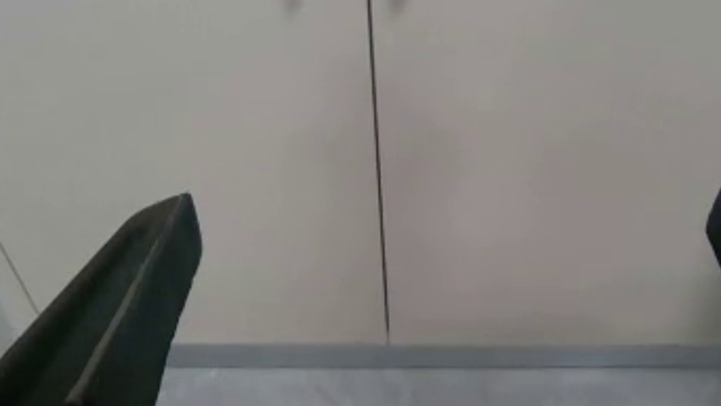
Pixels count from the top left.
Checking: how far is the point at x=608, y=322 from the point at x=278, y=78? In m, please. approximately 0.450 meters
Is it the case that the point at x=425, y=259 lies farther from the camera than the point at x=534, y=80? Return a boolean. true
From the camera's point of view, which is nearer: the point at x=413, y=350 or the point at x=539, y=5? the point at x=539, y=5
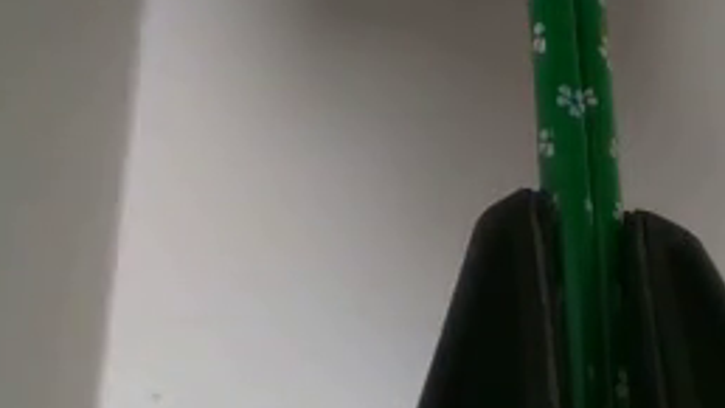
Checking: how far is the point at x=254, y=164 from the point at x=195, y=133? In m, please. approximately 0.016 meters
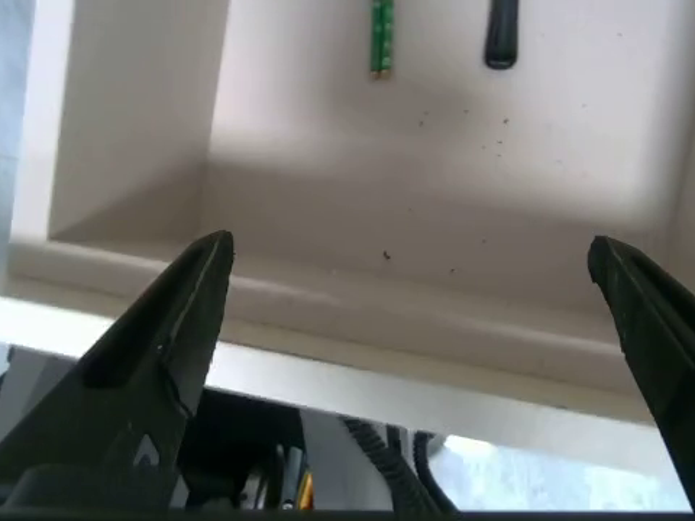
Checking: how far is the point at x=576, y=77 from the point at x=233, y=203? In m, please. approximately 0.256 meters
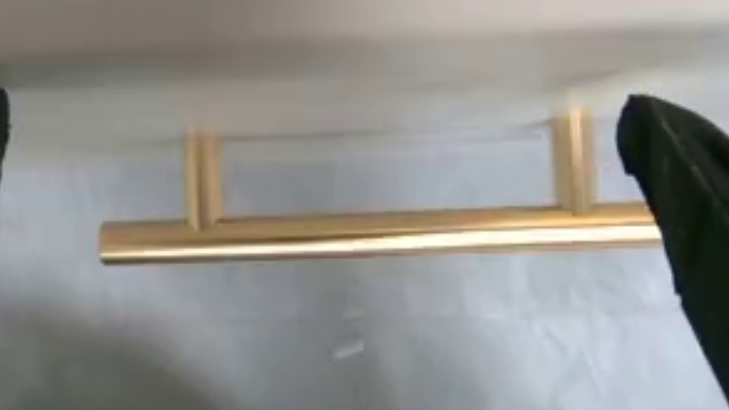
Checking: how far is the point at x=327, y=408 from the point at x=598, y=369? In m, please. approximately 0.090 meters
